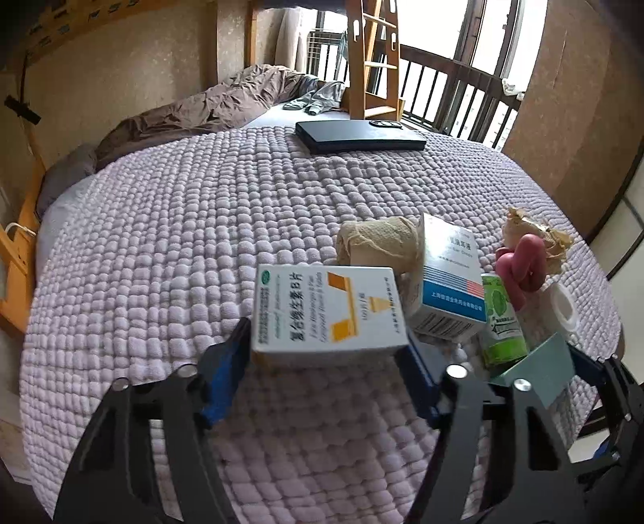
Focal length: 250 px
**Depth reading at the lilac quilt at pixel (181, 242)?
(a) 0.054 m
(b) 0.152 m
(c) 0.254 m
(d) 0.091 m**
(b) 0.152 m

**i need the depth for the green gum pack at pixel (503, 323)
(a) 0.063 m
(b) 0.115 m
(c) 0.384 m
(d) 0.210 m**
(b) 0.115 m

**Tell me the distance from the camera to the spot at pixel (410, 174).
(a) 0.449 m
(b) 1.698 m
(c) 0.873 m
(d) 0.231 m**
(d) 0.231 m

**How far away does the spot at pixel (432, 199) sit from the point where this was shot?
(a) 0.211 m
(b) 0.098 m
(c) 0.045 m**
(a) 0.211 m

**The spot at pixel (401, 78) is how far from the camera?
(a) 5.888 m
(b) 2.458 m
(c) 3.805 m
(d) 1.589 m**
(d) 1.589 m

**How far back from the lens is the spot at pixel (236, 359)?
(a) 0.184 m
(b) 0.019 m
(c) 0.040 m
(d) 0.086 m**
(d) 0.086 m

